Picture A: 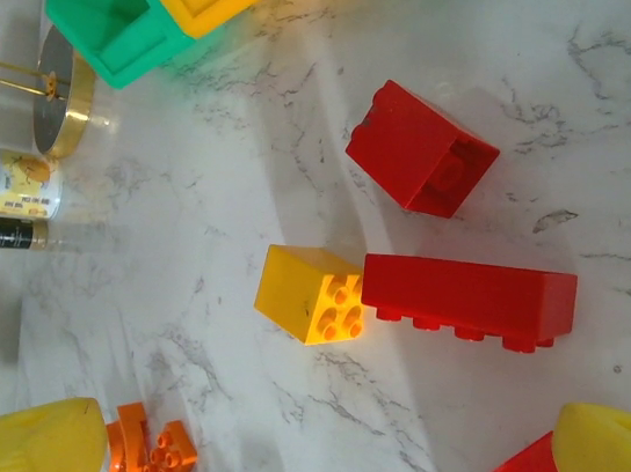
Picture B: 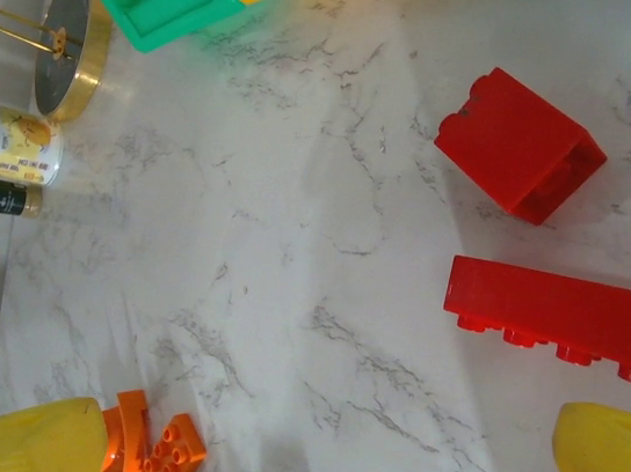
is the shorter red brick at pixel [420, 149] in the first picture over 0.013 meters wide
Yes
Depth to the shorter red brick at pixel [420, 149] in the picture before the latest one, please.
It's about 0.154 meters away.
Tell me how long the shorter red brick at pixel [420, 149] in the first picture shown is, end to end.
Around 0.048 meters long.
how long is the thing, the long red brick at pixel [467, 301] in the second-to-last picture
About 0.069 meters, I think.
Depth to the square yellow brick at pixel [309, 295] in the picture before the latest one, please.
0.187 meters, roughly.
